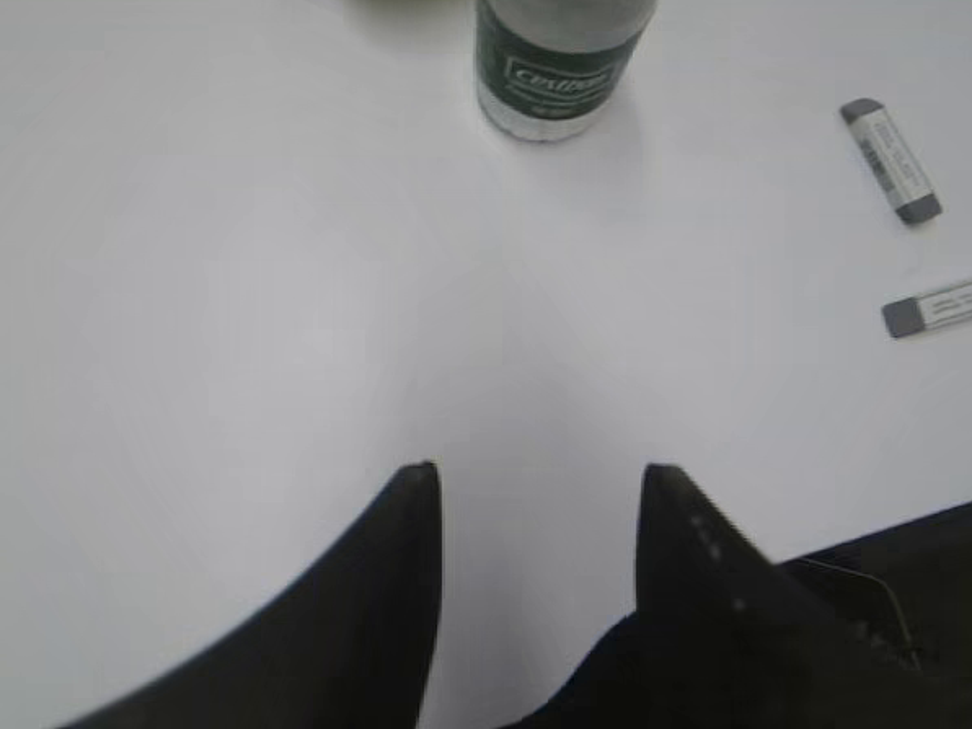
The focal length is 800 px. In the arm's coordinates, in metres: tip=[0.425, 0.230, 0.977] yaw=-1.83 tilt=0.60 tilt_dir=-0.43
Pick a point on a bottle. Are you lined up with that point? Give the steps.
Bottle: pixel (563, 10)
Where the gripper would land if lowered straight down: (467, 502)
Gap right in the picture ≈ 0.023 m
Gap up in the picture ≈ 0.157 m
Picture right, in the arm's axes = (cos(yaw), sin(yaw)) = (cos(-1.83), sin(-1.83)) = (-0.256, -0.967)
Picture up, in the arm's axes = (-sin(yaw), cos(yaw)) = (0.967, -0.256)
Move = gap right × picture right + gap up × picture up = 0.023 × (-0.256, -0.967) + 0.157 × (0.967, -0.256) = (0.146, -0.062) m
New position = tip + move = (0.425, 0.230) + (0.146, -0.062) = (0.571, 0.168) m
Distance to move = √(0.146² + (-0.062)²) = 0.159 m
Lined up (within 0.02 m)? 0.159 ≥ 0.02, so no
